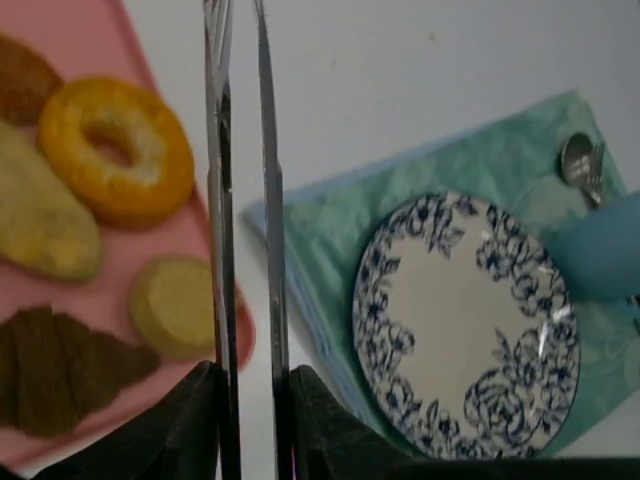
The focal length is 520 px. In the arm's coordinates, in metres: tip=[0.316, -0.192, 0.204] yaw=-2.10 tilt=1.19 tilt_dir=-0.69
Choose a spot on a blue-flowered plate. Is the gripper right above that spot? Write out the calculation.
Blue-flowered plate: at (467, 327)
Spot straight below the gripper: (158, 416)
Gap right in the picture ≈ 0.235 m
Gap up in the picture ≈ 0.073 m
Picture right, in the arm's axes = (cos(yaw), sin(yaw)) = (cos(-2.10), sin(-2.10)) = (-0.505, -0.863)
Picture up, in the arm's axes = (-sin(yaw), cos(yaw)) = (0.863, -0.505)
Move = gap right · picture right + gap up · picture up = 0.235 · (-0.505, -0.863) + 0.073 · (0.863, -0.505) = (-0.056, -0.240) m
Goal = tip + move = (0.316, -0.192) + (-0.056, -0.240) = (0.260, -0.432) m
Distance to move = √((-0.056)² + (-0.240)²) = 0.246 m
Lined up (within 0.02 m)? 0.246 ≥ 0.02, so no
